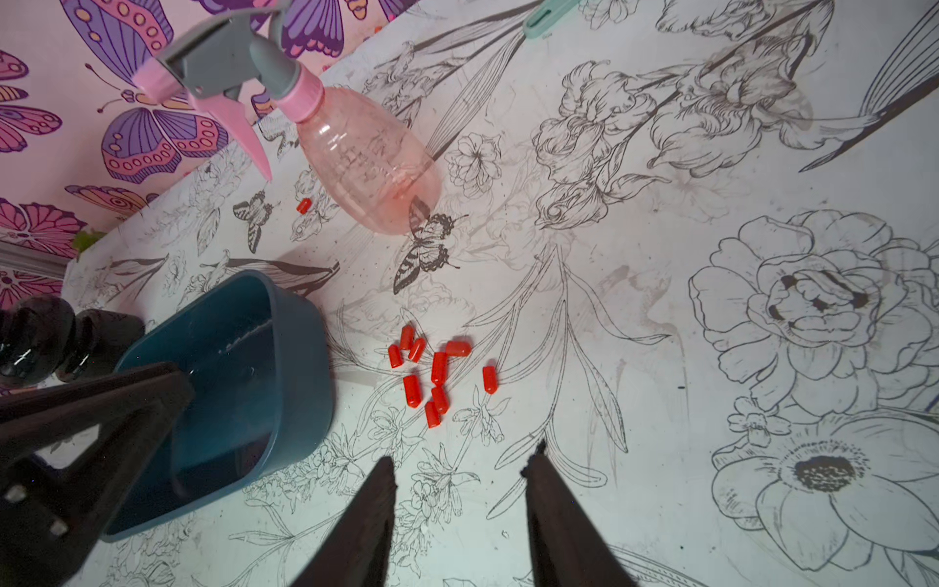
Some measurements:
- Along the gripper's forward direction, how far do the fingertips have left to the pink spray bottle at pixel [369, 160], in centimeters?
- 19 centimeters
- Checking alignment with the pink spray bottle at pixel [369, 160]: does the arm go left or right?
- left
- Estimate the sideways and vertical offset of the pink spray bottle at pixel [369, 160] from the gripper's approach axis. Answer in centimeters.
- left: 7 centimeters, up: 6 centimeters
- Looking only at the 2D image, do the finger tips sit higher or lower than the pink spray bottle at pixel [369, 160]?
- lower
